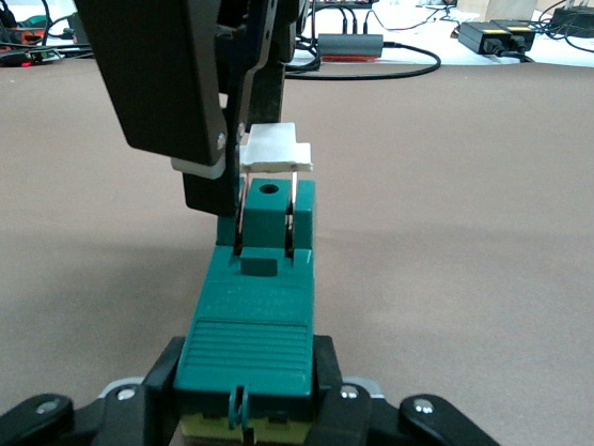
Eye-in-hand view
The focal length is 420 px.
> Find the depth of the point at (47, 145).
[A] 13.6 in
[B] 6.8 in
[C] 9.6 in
A
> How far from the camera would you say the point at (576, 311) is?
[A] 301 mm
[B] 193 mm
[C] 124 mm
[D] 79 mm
B
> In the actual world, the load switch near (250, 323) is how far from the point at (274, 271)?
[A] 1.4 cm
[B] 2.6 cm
B
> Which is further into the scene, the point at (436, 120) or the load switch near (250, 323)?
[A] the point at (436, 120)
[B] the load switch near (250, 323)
A
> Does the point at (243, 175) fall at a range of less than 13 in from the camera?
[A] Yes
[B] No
A
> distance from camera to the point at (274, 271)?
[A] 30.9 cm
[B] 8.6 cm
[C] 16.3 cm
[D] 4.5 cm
C
